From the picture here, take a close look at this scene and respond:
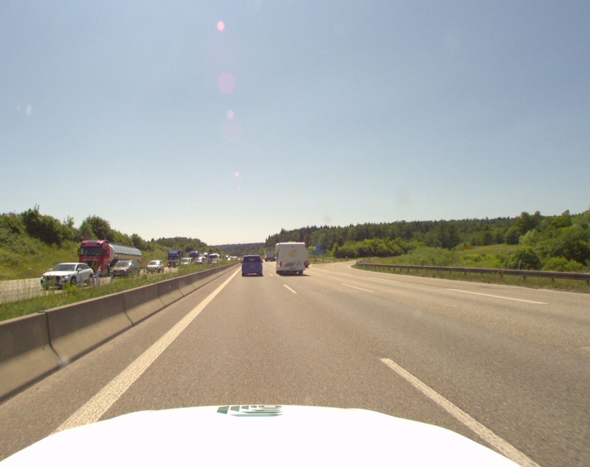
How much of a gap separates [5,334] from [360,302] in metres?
10.9

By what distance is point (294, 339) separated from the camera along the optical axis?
7455mm

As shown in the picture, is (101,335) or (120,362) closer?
(120,362)

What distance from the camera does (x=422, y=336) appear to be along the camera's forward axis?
7.88 m

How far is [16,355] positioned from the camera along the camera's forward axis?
4.41m

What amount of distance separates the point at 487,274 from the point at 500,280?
9.64 ft

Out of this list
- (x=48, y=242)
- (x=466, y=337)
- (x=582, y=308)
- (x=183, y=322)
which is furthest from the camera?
(x=48, y=242)

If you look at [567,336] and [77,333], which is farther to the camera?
[567,336]

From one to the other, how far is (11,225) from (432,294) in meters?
53.2

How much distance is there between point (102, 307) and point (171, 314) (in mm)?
3341

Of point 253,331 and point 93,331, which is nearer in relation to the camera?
point 93,331

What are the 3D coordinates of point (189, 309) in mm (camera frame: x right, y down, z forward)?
(-3295, 2303, 11725)

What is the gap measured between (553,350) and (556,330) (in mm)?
2155

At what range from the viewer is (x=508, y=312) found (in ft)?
37.5

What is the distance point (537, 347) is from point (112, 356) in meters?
6.96

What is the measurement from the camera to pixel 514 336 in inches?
312

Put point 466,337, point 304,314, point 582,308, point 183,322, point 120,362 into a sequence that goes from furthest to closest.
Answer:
1. point 582,308
2. point 304,314
3. point 183,322
4. point 466,337
5. point 120,362

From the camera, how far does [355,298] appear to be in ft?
48.9

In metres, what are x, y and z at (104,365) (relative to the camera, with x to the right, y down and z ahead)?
(-2.77, 1.89, 5.33)

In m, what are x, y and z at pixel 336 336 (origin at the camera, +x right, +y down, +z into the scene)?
(0.76, 1.99, 7.83)

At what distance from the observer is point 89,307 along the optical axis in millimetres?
6821

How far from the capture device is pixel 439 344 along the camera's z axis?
7.15 metres

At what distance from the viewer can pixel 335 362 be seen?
581 cm
